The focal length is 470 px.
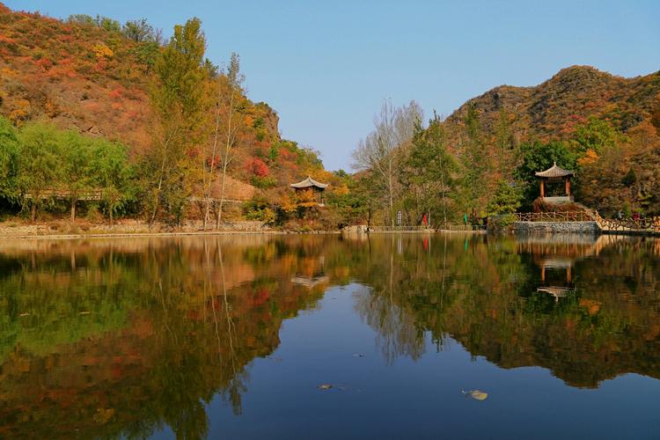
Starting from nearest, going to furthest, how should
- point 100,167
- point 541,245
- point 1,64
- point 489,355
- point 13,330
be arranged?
1. point 489,355
2. point 13,330
3. point 541,245
4. point 100,167
5. point 1,64

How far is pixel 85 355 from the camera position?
19.9 ft

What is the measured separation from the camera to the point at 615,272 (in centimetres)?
1398

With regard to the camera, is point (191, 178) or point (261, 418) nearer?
point (261, 418)

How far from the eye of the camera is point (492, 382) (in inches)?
203

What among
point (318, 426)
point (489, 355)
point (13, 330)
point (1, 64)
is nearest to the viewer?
point (318, 426)

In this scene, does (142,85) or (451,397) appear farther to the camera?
(142,85)

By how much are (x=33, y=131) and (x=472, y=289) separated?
3363 centimetres

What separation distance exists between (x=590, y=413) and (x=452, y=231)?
3833 cm

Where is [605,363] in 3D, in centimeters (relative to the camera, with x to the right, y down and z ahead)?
(334, 174, 571)

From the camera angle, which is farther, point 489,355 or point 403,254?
point 403,254

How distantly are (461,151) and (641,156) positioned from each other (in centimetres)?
1941

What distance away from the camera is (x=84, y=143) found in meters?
35.5

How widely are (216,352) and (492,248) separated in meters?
20.1

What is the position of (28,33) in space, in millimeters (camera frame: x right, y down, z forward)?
(-42027, -26075, 65750)

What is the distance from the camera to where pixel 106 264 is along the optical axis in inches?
635

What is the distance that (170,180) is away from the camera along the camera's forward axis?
126ft

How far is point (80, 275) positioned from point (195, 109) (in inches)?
1103

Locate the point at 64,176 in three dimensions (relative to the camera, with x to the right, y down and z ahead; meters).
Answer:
(-18.88, -3.10, 33.56)

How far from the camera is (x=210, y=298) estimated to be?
989 centimetres

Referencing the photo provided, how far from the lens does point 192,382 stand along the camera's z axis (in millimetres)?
5059

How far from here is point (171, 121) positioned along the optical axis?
124ft

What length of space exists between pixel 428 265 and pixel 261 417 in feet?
41.4
